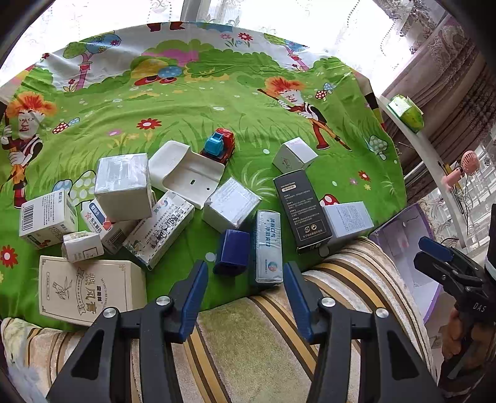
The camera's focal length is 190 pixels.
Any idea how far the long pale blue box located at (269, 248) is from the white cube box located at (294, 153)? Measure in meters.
Approximately 0.131 m.
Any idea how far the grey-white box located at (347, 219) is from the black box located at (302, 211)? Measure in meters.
Approximately 0.070 m.
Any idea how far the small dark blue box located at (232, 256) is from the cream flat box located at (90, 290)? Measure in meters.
Approximately 0.114 m.
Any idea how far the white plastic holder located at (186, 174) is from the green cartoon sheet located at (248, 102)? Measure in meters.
Approximately 0.226 m.
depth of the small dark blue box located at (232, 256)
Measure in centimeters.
Approximately 14.3 cm.
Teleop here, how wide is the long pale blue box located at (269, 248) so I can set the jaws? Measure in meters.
Approximately 0.026 m.
